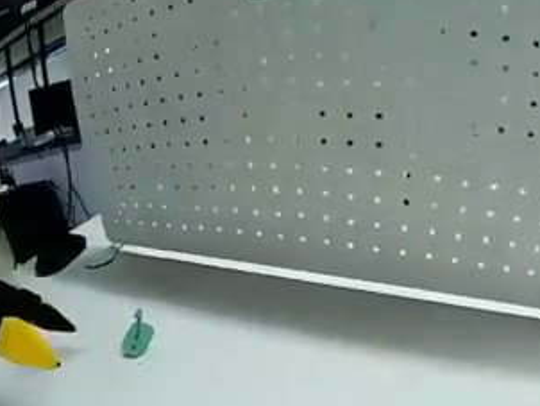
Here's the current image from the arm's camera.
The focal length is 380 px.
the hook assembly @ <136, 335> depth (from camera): 33 cm
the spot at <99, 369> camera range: 30 cm
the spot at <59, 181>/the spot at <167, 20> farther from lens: the spot at <59, 181>
